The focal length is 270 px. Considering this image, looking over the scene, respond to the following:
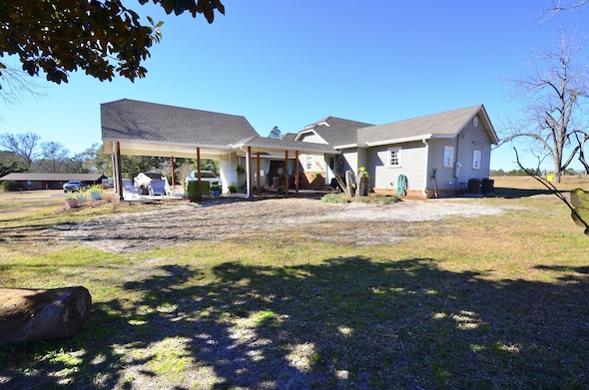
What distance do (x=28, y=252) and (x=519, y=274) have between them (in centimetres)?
873

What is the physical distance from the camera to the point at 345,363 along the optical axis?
7.10 ft

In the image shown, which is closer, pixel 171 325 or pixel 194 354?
pixel 194 354

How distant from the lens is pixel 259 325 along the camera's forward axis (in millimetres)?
2755

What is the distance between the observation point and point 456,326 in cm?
261

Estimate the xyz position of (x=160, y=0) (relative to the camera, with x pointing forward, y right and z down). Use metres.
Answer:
(2.47, -1.19, -1.73)

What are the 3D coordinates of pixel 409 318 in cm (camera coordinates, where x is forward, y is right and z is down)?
(277, 119, 128)

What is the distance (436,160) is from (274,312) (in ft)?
47.5

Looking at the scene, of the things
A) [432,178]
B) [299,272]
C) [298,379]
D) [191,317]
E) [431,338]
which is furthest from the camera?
[432,178]

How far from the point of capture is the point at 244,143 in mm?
14148

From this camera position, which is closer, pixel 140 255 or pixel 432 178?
pixel 140 255

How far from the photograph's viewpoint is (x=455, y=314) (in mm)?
2828

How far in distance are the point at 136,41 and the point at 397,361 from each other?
4.59 meters

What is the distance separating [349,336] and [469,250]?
3.76 m

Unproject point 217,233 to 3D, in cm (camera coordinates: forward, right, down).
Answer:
(709, -202, 102)

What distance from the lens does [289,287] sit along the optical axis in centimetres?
362

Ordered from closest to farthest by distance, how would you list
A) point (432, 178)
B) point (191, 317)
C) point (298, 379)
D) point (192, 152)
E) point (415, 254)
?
1. point (298, 379)
2. point (191, 317)
3. point (415, 254)
4. point (432, 178)
5. point (192, 152)

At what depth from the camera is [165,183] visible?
1730cm

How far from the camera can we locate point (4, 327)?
2.40 meters

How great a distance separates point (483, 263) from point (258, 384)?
13.3 ft

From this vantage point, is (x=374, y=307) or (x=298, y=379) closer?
(x=298, y=379)

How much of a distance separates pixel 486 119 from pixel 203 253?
58.6 feet

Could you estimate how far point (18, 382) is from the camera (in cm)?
204
